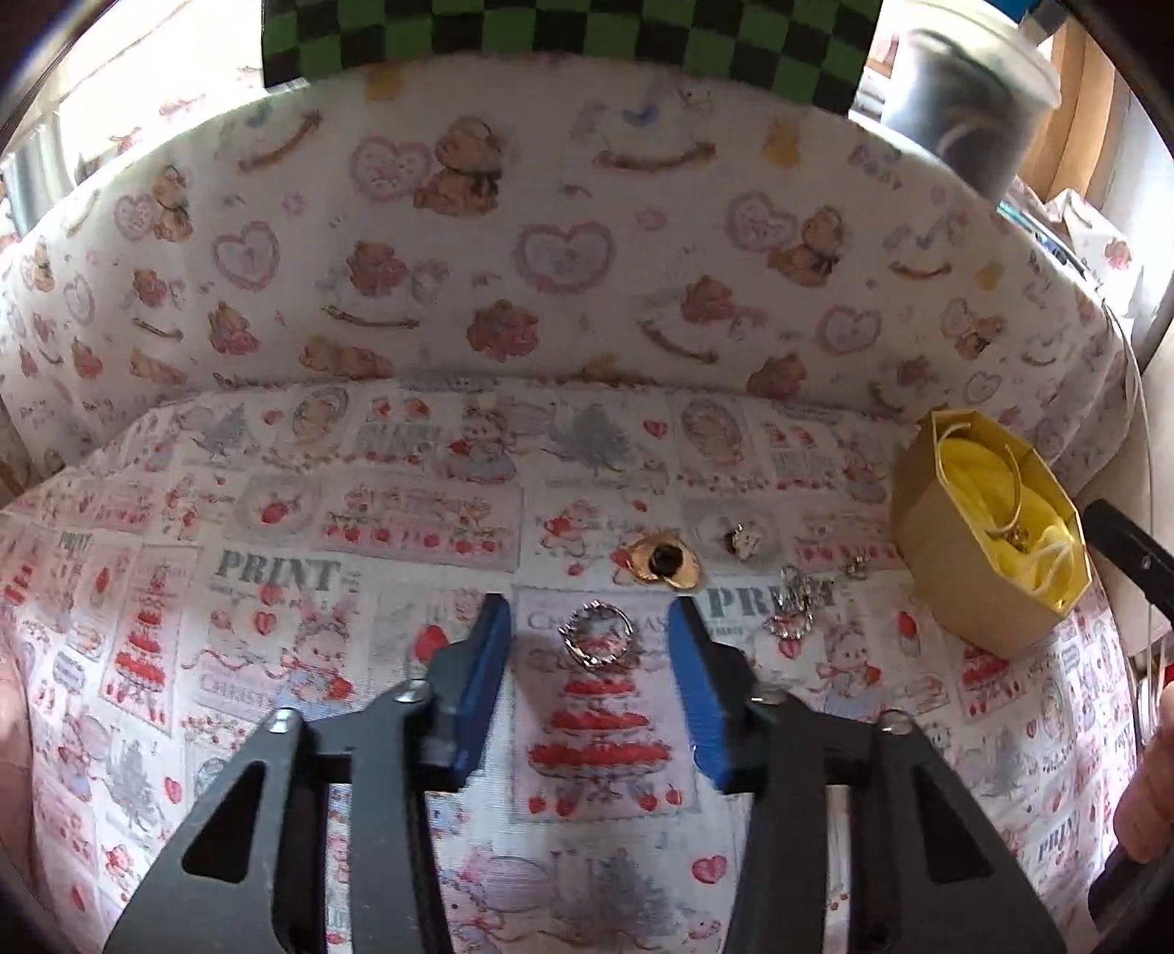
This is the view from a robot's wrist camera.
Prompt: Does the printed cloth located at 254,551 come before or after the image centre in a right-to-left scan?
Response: after

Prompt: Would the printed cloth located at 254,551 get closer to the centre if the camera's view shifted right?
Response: no

